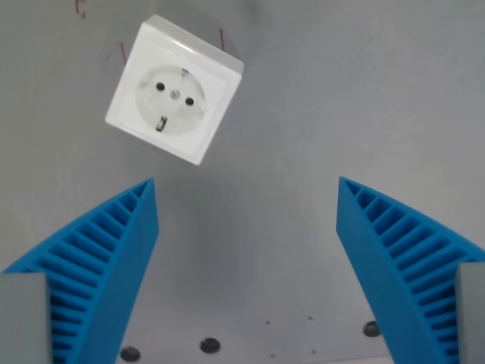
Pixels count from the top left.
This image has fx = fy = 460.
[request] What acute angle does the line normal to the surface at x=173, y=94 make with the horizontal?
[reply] About 82 deg.
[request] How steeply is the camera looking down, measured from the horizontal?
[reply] About 66 deg.
